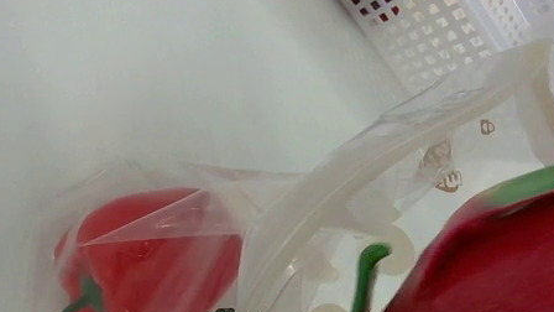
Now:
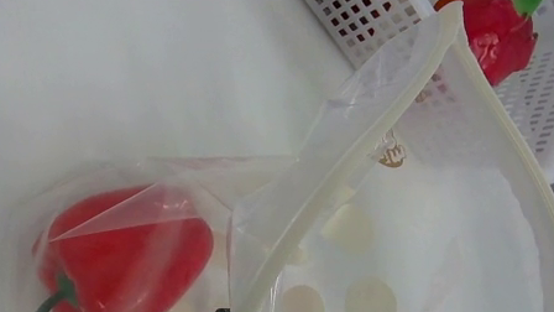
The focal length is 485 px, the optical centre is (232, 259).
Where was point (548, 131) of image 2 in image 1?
out of view
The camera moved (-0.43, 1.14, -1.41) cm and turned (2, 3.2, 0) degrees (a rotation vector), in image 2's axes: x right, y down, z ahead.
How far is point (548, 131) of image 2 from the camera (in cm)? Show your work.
Same point in image 1: out of view, so can't triangulate
Depth by eye ~ 40.3 cm
